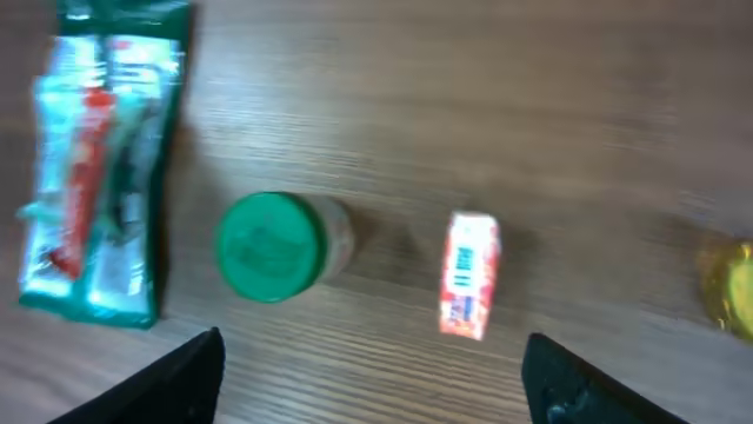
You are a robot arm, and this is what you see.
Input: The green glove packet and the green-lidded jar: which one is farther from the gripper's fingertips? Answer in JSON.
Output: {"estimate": "green glove packet"}
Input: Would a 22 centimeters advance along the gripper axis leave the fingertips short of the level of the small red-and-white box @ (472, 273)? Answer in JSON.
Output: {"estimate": false}
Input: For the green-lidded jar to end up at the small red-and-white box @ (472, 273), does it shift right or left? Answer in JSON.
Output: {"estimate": "right"}
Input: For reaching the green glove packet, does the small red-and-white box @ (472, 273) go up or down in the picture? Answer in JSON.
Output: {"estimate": "up"}
